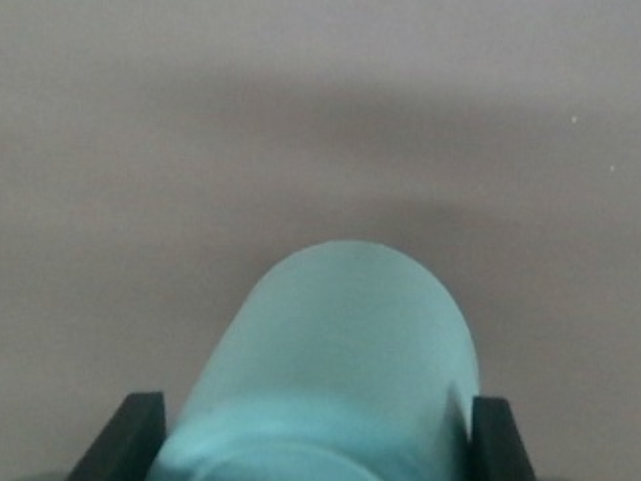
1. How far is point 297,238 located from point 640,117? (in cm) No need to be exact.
18 centimetres
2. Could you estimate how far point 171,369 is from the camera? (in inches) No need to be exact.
17 inches
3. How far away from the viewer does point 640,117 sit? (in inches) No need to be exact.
14 inches
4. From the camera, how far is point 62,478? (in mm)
130 millimetres
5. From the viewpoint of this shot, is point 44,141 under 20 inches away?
yes
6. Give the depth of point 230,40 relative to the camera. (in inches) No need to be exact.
15 inches
